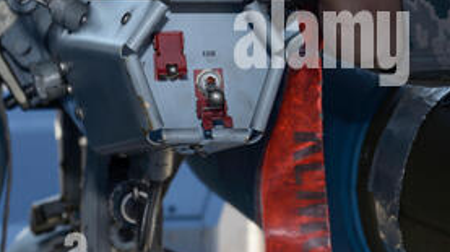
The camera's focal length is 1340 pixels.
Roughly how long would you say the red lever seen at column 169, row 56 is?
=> 32 mm.
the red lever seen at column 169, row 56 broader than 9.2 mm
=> yes
